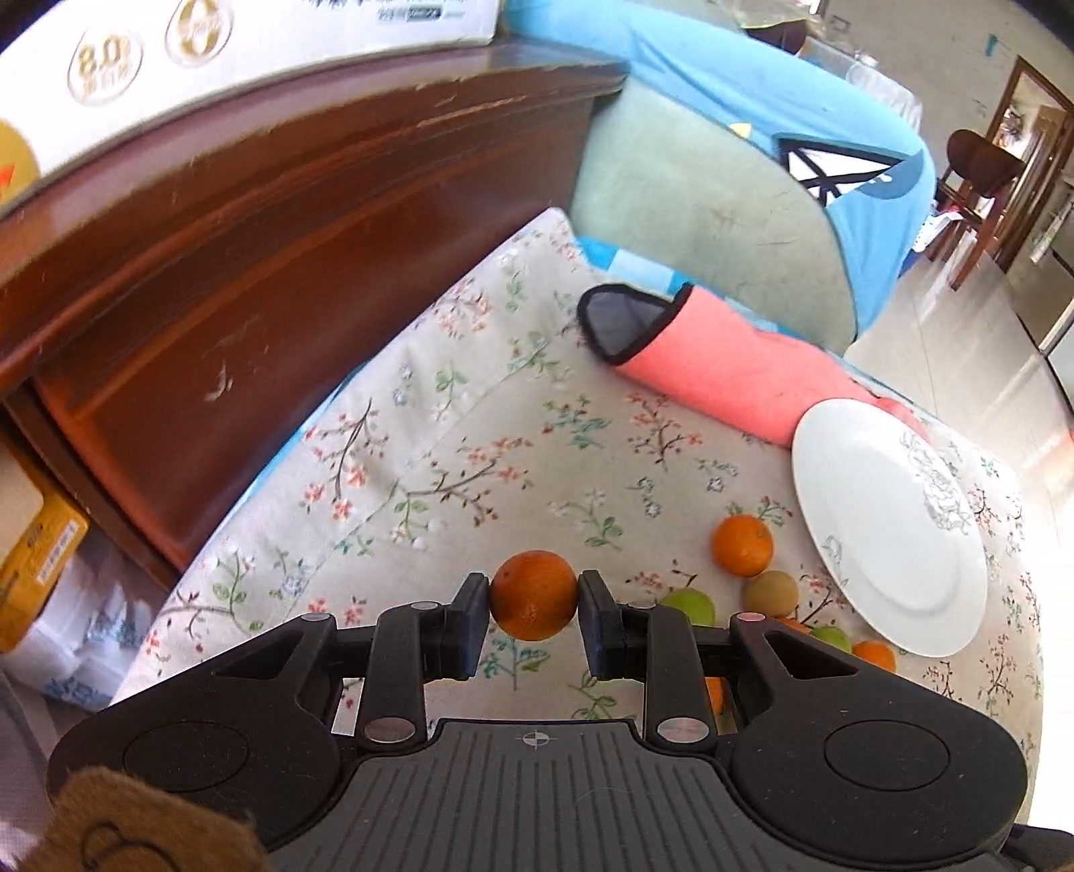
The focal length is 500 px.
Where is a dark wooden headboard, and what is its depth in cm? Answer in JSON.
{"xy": [203, 280], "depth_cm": 13.8}
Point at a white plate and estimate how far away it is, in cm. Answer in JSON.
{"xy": [889, 519], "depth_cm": 28.8}
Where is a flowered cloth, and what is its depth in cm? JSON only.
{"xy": [482, 440], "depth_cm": 27.7}
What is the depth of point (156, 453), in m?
0.154
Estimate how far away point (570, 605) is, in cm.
14.2
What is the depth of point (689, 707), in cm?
6.6
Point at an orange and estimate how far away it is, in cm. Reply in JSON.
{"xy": [535, 588], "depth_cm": 14.0}
